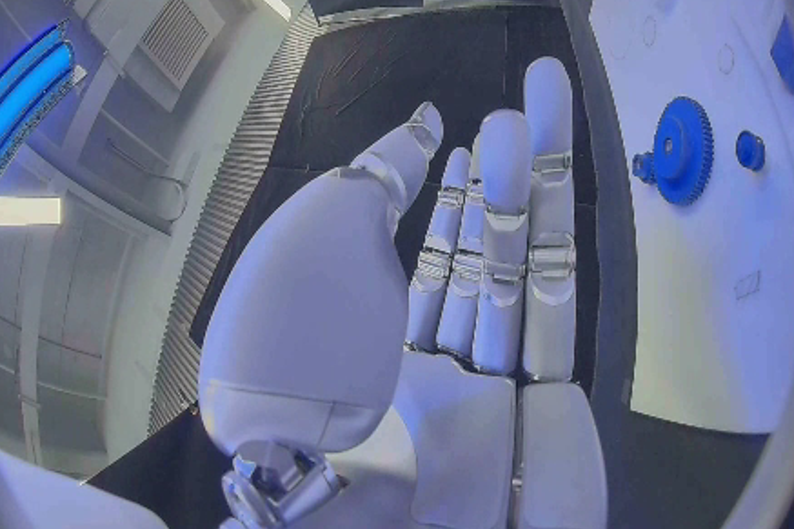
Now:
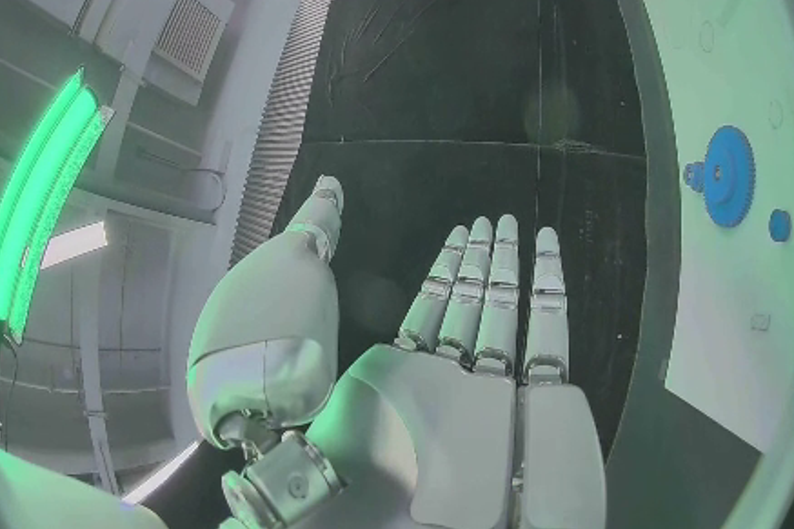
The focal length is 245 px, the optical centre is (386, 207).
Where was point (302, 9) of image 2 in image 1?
[286, 42]
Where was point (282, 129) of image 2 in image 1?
[250, 151]
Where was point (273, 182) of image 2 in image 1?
[234, 201]
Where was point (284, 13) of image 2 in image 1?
[269, 42]
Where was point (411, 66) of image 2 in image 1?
[380, 106]
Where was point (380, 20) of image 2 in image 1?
[357, 62]
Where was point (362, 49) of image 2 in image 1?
[336, 86]
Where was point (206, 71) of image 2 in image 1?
[186, 80]
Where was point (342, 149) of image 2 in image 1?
[305, 178]
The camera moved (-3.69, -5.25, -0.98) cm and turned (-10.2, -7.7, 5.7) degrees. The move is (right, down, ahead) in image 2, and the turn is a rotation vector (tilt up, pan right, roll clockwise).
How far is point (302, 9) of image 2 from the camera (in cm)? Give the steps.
In image 1: (286, 42)
Lens distortion: too large to triangulate
Depth by eye: about 144.4 cm
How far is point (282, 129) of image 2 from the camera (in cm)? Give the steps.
In image 1: (250, 151)
Lens distortion: too large to triangulate
Depth by eye: about 123.4 cm
